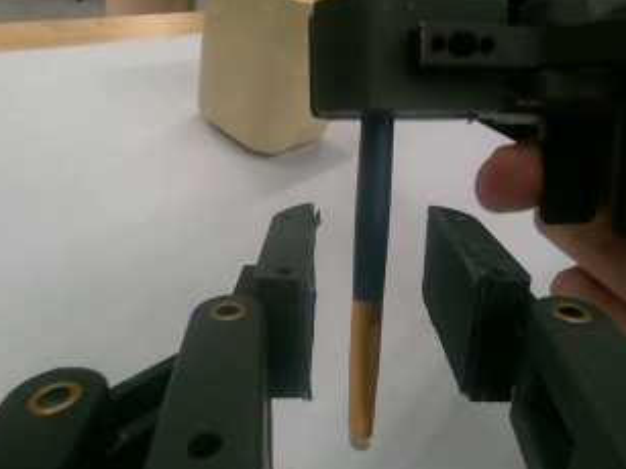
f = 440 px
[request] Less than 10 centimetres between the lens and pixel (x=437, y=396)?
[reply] No.
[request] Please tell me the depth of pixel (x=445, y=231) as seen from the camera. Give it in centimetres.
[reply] It's roughly 9.6 centimetres from the lens.
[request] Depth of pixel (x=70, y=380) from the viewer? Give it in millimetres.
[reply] Around 62 millimetres.
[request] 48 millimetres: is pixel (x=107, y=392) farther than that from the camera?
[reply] Yes.
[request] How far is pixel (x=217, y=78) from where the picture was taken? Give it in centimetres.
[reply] Close to 30.5 centimetres.
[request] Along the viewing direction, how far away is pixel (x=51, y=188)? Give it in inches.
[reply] It's 9.8 inches away.
